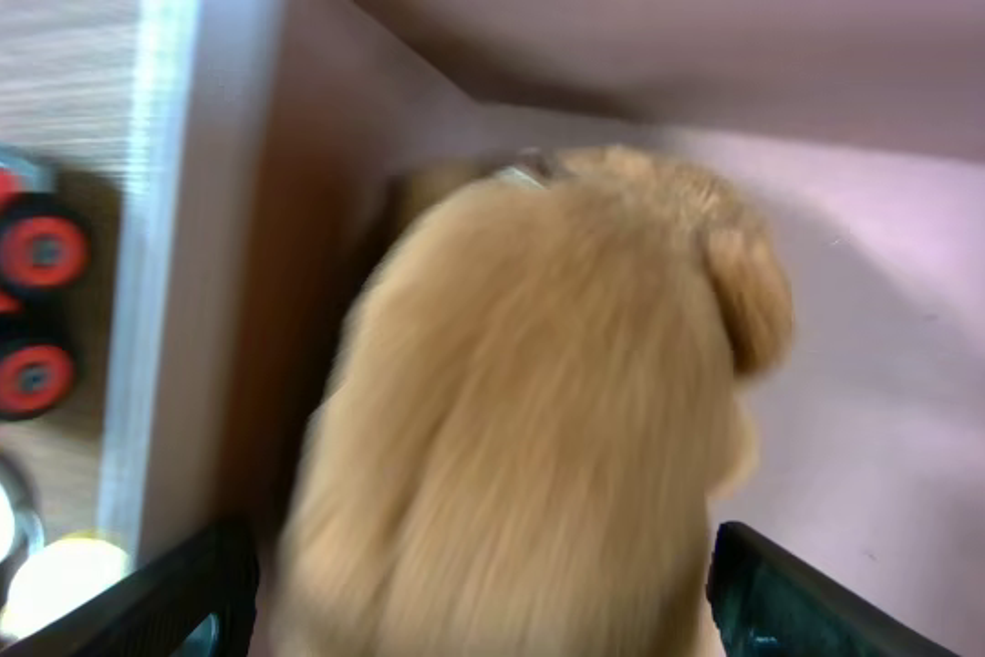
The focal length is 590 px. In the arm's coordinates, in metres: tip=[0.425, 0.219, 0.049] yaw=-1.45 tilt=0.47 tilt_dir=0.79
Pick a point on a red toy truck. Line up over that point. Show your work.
Red toy truck: at (2, 239)
Going straight down, the gripper lands at: (493, 543)
Offset right in the picture ≈ -0.161 m
Offset up in the picture ≈ 0.055 m
Picture right, in the arm's axes = (cos(yaw), sin(yaw)) = (cos(-1.45), sin(-1.45)) = (0.121, -0.993)
Picture up, in the arm's axes = (-sin(yaw), cos(yaw)) = (0.993, 0.121)
Move = offset right * picture right + offset up * picture up = -0.161 * (0.121, -0.993) + 0.055 * (0.993, 0.121) = (0.035, 0.167) m
Goal = tip + move = (0.425, 0.219) + (0.035, 0.167) = (0.460, 0.386) m
Distance to move = sqrt(0.035^2 + 0.167^2) = 0.171 m
Lined up before moving (within 0.02 m)? 0.171 >= 0.02, so no
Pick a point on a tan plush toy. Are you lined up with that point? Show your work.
Tan plush toy: at (529, 431)
Going straight down, the gripper lands at: (493, 543)
Offset right in the picture ≈ 0.011 m
Offset up in the picture ≈ 0.023 m
Picture right, in the arm's axes = (cos(yaw), sin(yaw)) = (cos(-1.45), sin(-1.45)) = (0.121, -0.993)
Picture up, in the arm's axes = (-sin(yaw), cos(yaw)) = (0.993, 0.121)
Move = offset right * picture right + offset up * picture up = 0.011 * (0.121, -0.993) + 0.023 * (0.993, 0.121) = (0.024, -0.008) m
Goal = tip + move = (0.425, 0.219) + (0.024, -0.008) = (0.449, 0.211) m
Distance to move = sqrt(0.024^2 + (-0.008)^2) = 0.025 m
Lined up (within 0.02 m)? 0.025 >= 0.02, so no
